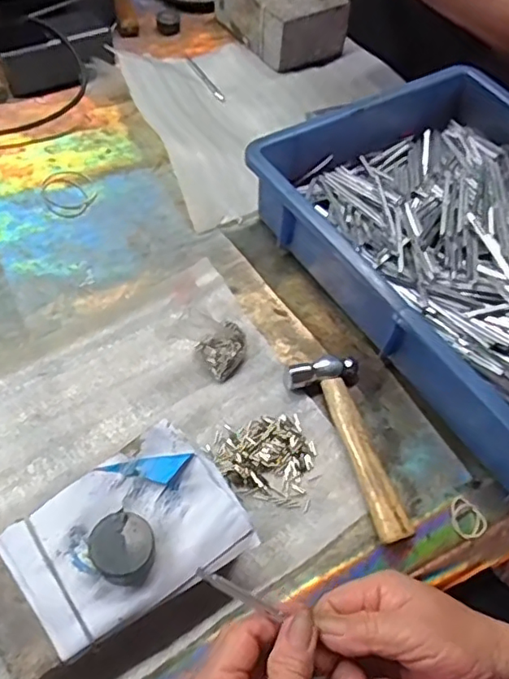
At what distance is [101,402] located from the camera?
17.24 inches

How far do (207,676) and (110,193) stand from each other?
453mm

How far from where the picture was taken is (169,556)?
34.6cm

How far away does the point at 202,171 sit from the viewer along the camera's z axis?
1.881 ft

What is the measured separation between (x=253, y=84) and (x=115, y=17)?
7.28 inches

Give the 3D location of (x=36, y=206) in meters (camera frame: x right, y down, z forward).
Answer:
(-0.212, -0.128, 0.554)

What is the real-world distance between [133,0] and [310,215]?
0.49 meters

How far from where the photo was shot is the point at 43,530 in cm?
34.2

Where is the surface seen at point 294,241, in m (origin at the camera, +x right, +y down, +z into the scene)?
(0.037, -0.089, 0.536)

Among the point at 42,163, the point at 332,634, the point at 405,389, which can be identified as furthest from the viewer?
the point at 42,163

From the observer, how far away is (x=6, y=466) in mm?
395

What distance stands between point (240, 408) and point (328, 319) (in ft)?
0.41

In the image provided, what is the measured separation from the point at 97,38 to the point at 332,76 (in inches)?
10.96

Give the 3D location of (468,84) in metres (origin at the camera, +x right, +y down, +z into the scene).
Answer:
(0.219, -0.259, 0.611)

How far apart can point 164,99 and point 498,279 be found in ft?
1.26

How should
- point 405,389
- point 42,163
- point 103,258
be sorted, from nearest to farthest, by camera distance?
point 405,389 → point 103,258 → point 42,163

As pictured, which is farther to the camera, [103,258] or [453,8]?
[453,8]

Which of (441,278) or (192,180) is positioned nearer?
(441,278)

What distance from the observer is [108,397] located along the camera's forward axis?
1.449 ft

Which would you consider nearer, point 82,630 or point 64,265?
point 82,630

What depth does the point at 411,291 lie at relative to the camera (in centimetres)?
48.7

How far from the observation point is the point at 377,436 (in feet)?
1.49

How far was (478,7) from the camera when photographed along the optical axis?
631mm
